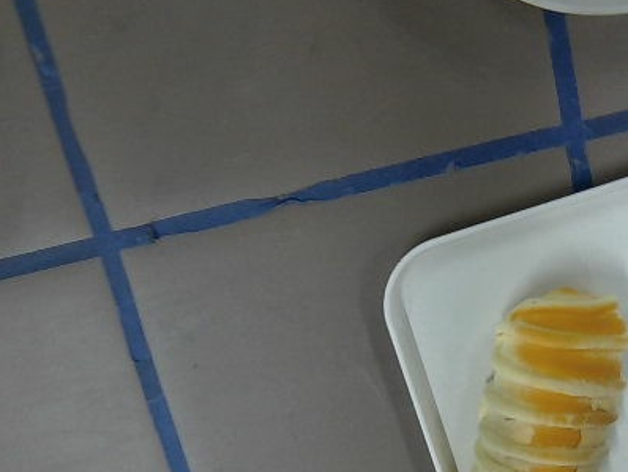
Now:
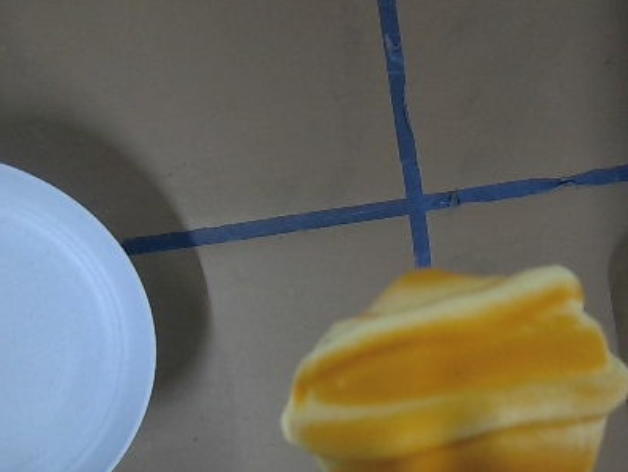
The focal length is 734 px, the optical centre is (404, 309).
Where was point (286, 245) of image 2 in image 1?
out of view
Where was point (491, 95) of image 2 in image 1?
[174, 103]
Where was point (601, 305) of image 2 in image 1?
[359, 344]
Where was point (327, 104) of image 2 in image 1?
out of view
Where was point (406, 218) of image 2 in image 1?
[97, 261]
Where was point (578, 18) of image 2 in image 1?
out of view
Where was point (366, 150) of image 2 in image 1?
[34, 184]
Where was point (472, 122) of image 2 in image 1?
[157, 138]
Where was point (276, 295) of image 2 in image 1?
out of view
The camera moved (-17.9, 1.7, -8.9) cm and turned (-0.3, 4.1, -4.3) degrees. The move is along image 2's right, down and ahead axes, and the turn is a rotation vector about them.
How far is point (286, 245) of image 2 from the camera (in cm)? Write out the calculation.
Match in image 1: out of view, so can't triangulate
Depth ≈ 44.4 cm
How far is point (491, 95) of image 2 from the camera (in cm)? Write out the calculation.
Match in image 1: (174, 103)
Lens distortion: small
Corrected for the turn = (174, 103) rotated by (0.3, -4.1, 4.3) degrees = (131, 75)
Parallax in x = 131 − 491 = -360 px
Pixels from centre = 131 − 404 = -273 px
Depth = (focal length × move right − pixels from centre × move ahead) ÷ parallax = (734 × (-17.9) − (-273) × (-8.9)) ÷ (-360) = (-13138.6 − 2429.7) ÷ (-360) = -15568.3 ÷ (-360) = 43.2 cm
